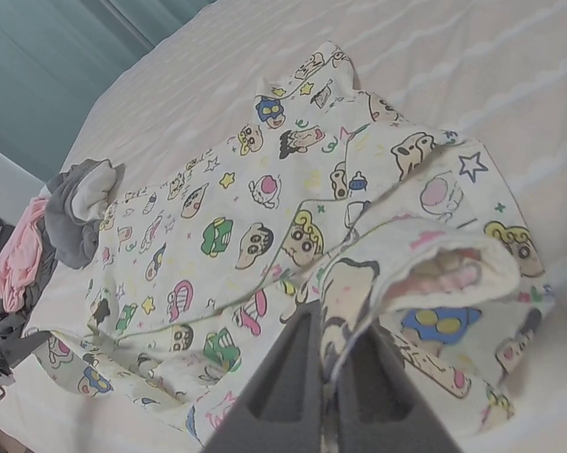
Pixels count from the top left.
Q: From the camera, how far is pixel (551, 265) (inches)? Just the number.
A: 6.4
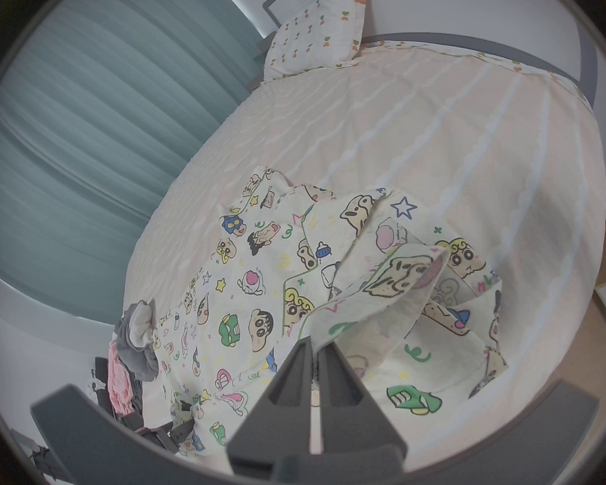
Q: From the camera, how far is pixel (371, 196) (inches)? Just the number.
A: 6.7
